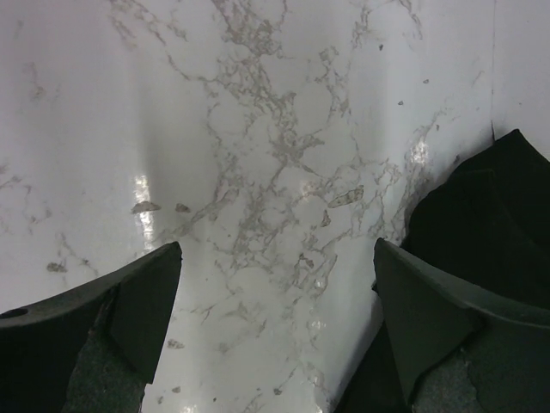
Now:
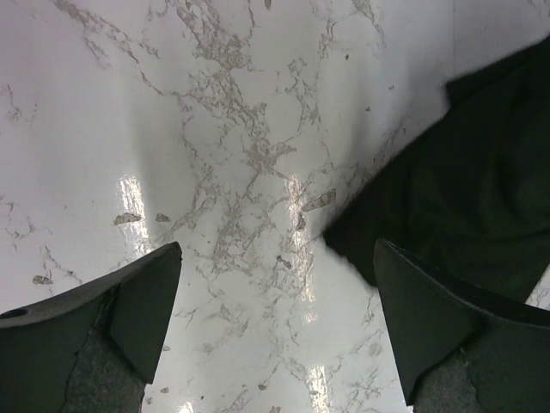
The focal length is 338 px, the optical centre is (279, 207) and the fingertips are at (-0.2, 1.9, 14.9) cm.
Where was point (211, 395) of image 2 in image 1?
[224, 397]
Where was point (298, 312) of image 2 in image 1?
[318, 314]
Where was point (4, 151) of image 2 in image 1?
[25, 131]
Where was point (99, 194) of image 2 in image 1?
[118, 181]
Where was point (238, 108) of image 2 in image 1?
[266, 97]
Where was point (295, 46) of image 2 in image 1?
[327, 33]
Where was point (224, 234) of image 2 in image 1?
[246, 228]
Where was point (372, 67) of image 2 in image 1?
[407, 59]
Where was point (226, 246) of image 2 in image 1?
[247, 241]
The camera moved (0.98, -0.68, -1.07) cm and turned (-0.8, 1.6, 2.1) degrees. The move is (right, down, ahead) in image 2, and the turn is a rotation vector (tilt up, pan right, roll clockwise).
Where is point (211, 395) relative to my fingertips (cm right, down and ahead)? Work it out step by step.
Match in image 1: (224, 397)
Lens distortion: small
Without the rotation = (224, 397) rotated by (0.8, -1.6, -2.1) degrees = (222, 394)
Parallax in x = 222 − 211 = 11 px
Pixels from centre = 222 − 279 = -57 px
Depth = (focal length × move right − pixels from centre × move ahead) ÷ parallax = (338 × 0.98 − (-57) × (-1.07)) ÷ 11 = (331.24 − 60.99) ÷ 11 = 270.25 ÷ 11 = 24.6 cm
Right of the camera = (x − centre x) × depth ÷ focal length = (211 − 279) × 24.6 ÷ 338 = -4.9 cm
Down from the camera = (y − centre y) × depth ÷ focal length = (395 − 207) × 24.6 ÷ 338 = 13.7 cm
Offset = (right, down, depth) − fingertips = (-4.9, 13.7, 24.6) − (-0.2, 1.9, 14.9) = (-4.7, 11.8, 9.7) cm
Would closing now pinch that exact spot? no
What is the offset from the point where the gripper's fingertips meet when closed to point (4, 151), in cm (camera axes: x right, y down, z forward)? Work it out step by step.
Match in image 1: (25, 131)
Lens distortion: small
Without the rotation = (25, 131) rotated by (0.8, -1.6, -2.1) degrees = (6, 134)
Parallax in y = 134 − 151 = -17 px
Pixels from centre = 134 − 207 = -73 px
Depth = (focal length × move down − pixels from centre × move ahead) ÷ parallax = (338 × (-0.68) − (-73) × (-1.07)) ÷ (-17) = (-229.84 − 78.11) ÷ (-17) = -307.95 ÷ (-17) = 18.1 cm
Right of the camera ≈ -14.9 cm
Down from the camera ≈ -3.1 cm
Offset = (right, down, depth) − fingertips = (-14.9, -3.1, 18.1) − (-0.2, 1.9, 14.9) = (-14.7, -5.0, 3.2) cm
Would closing now pinch that exact spot? no
